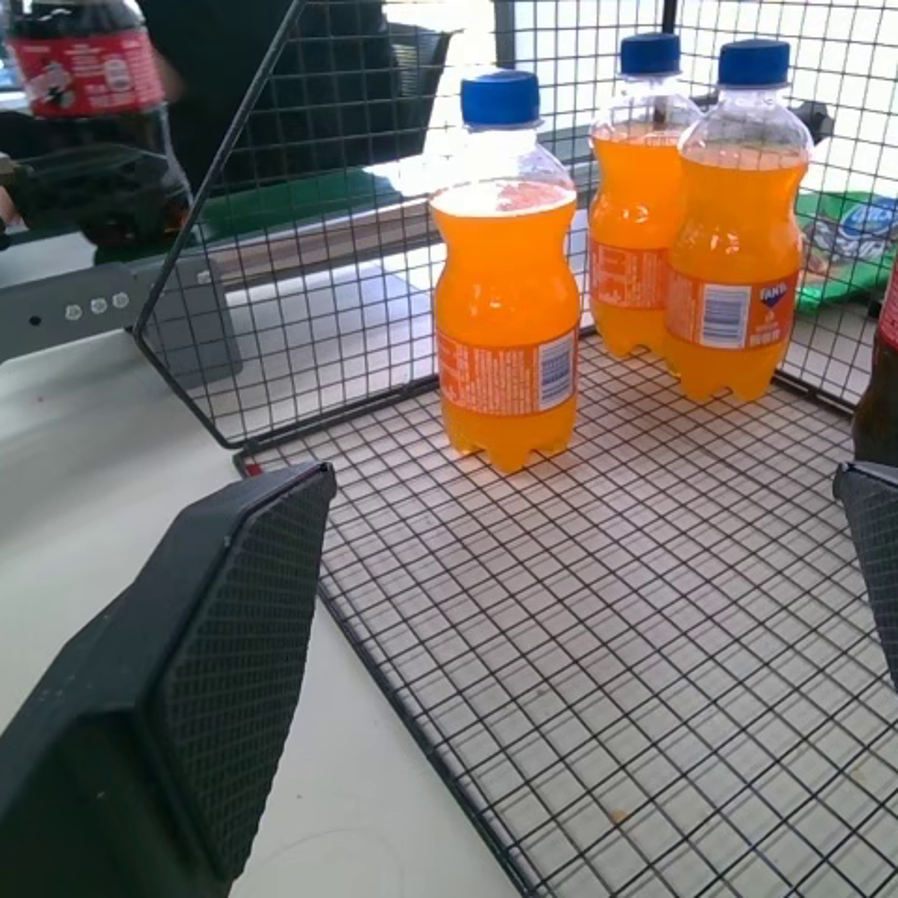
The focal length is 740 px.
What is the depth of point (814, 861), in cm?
19.4
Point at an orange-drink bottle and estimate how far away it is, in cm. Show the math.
Location: (738, 247)
Endpoints: (724, 386), (754, 40)
Apparent size = √((754 - 724)² + (386 - 40)²) = 347 px
Real size ≈ 15.2 cm
Distance = focal length × real size / apparent size = 740 × 15.2 / 347 = 32.4 cm
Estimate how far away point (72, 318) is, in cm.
35.9
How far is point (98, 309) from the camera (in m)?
0.364
